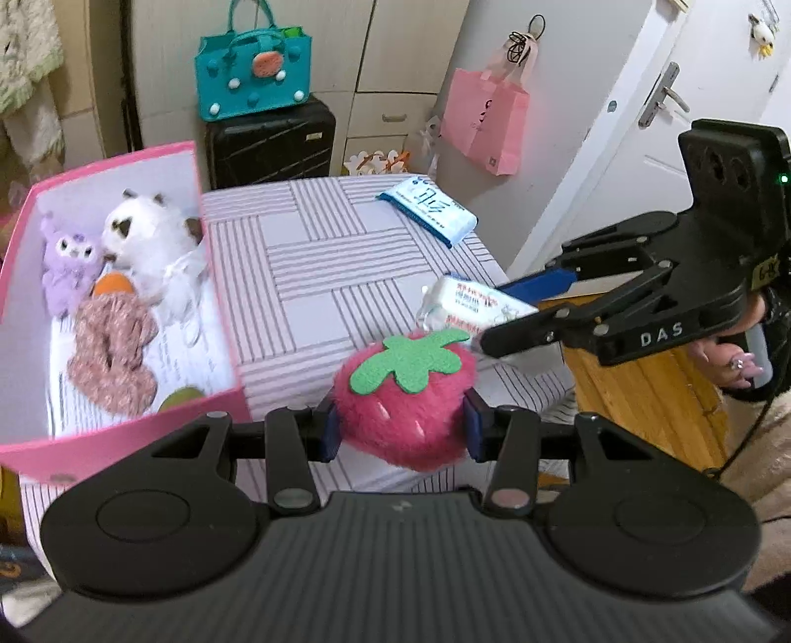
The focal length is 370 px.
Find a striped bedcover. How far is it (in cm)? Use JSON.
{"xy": [316, 256], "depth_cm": 39.3}
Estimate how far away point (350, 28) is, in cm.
84.4
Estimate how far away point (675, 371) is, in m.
1.35
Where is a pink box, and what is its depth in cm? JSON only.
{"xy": [122, 435], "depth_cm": 15.2}
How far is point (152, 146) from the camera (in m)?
0.82
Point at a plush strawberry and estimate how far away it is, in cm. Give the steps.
Position in the image: (403, 395)
Edges: (332, 401), (463, 401)
Size in the image = 463 − 332 = 131 px
True size ≈ 4.5 cm
Depth = focal length × true size / size in the image = 370 × 4.5 / 131 = 12.7 cm
